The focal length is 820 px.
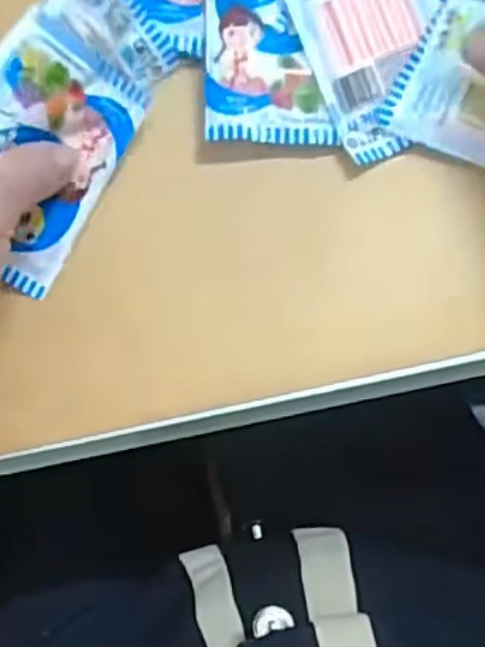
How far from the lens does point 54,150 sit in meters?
0.34

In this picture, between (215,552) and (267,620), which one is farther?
(215,552)

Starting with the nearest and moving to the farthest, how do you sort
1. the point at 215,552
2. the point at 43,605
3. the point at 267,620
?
the point at 267,620 → the point at 215,552 → the point at 43,605

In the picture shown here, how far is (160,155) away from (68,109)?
48mm

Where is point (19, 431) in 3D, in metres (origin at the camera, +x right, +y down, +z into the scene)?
(-0.101, 0.048, 0.361)

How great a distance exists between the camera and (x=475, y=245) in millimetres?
372

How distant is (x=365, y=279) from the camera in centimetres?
37.2

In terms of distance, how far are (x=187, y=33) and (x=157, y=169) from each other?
0.06m

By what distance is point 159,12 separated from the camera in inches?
15.34

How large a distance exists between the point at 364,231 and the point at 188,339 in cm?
9.2

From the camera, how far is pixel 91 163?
371 millimetres

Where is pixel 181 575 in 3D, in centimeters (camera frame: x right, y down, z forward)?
(-3.4, 14.3, 45.1)

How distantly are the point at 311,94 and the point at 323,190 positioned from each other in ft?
0.14

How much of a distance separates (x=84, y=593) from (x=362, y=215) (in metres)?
0.28

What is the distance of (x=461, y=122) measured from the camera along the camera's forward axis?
0.38 m

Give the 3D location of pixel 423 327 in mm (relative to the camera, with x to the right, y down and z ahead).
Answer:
(77, 3, 359)

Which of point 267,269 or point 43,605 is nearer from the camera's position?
point 267,269

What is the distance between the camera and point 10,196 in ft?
1.05

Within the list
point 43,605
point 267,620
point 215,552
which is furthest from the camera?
point 43,605

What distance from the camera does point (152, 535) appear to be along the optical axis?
0.48m

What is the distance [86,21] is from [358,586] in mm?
282

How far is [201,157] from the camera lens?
38.4 cm
